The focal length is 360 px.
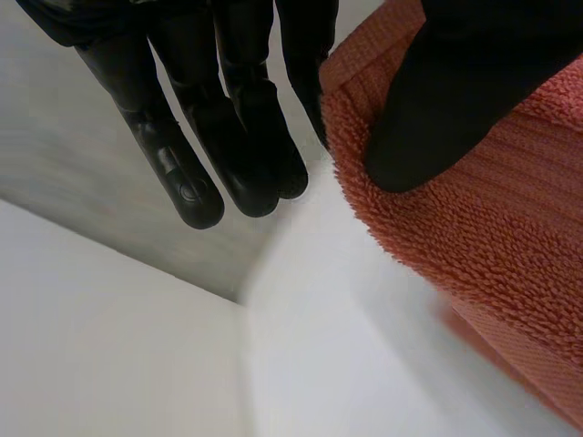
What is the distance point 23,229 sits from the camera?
1.711 feet

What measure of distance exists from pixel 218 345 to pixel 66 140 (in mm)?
400

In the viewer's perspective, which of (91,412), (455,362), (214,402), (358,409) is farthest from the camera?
(214,402)

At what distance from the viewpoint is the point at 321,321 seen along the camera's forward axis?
0.412 m

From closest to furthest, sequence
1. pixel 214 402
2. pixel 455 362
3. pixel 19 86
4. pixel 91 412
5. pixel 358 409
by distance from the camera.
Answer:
1. pixel 455 362
2. pixel 358 409
3. pixel 91 412
4. pixel 214 402
5. pixel 19 86

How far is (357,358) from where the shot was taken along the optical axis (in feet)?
1.075

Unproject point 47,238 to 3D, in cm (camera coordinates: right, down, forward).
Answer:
(-37.0, 2.6, 53.6)

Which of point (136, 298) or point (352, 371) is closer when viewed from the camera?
point (352, 371)

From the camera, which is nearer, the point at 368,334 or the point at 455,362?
the point at 455,362

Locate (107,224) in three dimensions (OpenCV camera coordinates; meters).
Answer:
(-0.319, 0.005, 0.612)

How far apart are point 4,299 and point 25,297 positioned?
21 mm

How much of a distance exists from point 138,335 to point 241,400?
0.163m

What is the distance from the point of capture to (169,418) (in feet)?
1.292

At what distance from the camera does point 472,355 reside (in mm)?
233

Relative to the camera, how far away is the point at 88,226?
23.88 inches

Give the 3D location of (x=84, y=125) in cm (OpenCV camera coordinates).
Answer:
(-32.7, -15.1, 55.7)

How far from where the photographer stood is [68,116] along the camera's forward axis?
0.549 metres

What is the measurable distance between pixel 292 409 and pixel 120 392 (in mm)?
189

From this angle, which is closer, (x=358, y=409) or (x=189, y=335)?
(x=358, y=409)

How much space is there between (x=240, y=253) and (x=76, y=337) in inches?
12.27

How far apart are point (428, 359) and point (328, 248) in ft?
0.780

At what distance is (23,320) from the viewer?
0.399 metres

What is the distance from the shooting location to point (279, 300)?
550 mm
